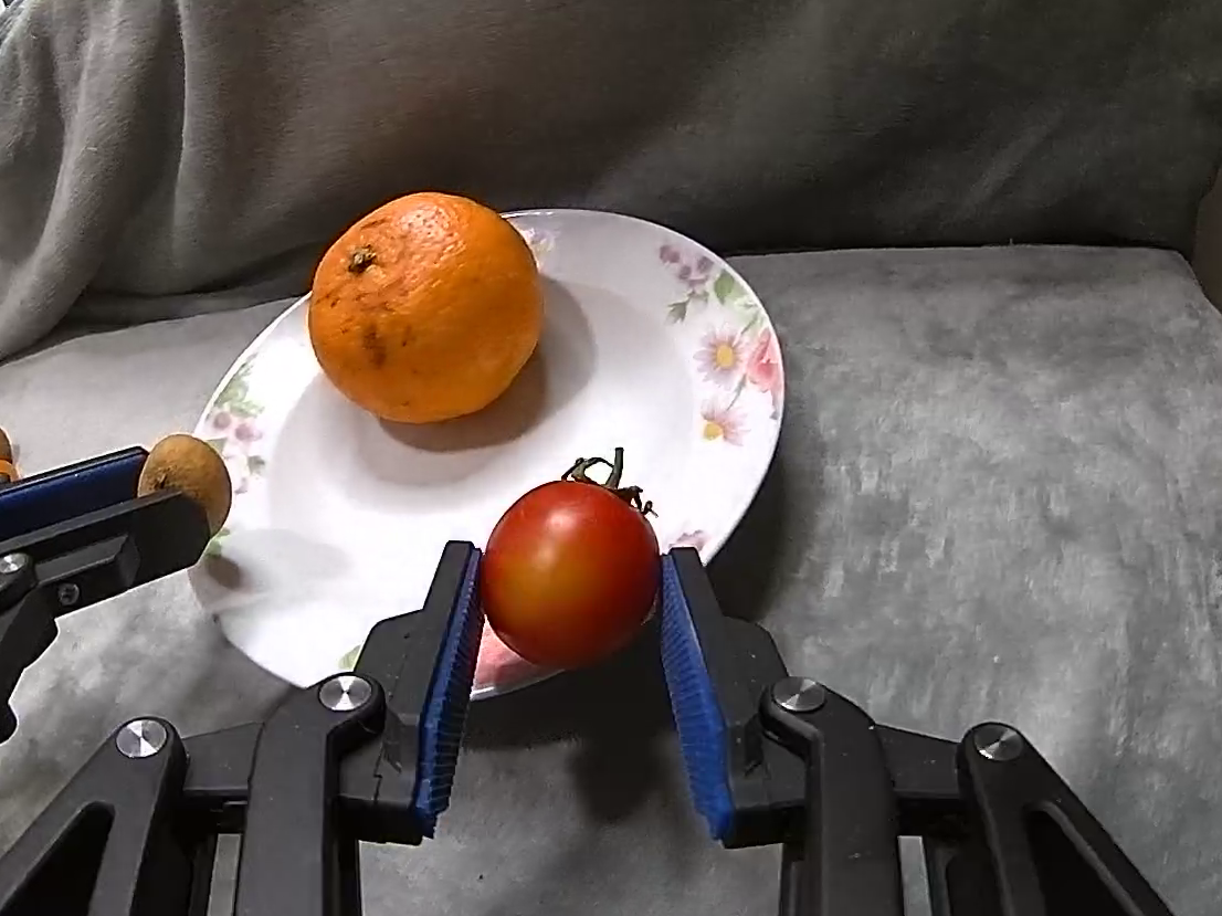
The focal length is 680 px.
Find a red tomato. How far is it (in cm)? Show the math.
Location: (571, 571)
Edges: (532, 489), (613, 653)
Span in pixels = √((613 − 532)² + (653 − 489)²) = 183 px
Physical span ≈ 3.2 cm
Distance from the camera = focal length × physical span ÷ span in pixels = 680 × 3.2 ÷ 183 = 11.9 cm
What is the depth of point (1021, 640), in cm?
12.9
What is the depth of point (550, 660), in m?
0.111
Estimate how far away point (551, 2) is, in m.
0.198
